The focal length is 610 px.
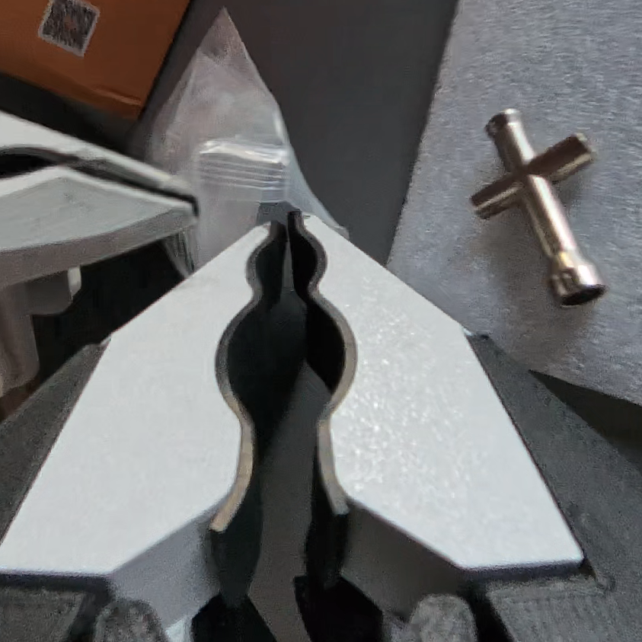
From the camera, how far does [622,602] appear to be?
6.5 cm

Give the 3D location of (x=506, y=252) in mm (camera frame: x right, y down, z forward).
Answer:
(41, -16, 139)

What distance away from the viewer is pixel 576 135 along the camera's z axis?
4.86 inches

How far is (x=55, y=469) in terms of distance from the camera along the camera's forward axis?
0.075m

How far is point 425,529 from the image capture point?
0.070m

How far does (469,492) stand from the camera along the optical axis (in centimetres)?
7.5

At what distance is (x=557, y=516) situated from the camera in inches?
2.86

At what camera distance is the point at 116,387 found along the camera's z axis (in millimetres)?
87

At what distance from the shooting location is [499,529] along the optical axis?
0.071 metres

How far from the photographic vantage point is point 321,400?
0.174 m
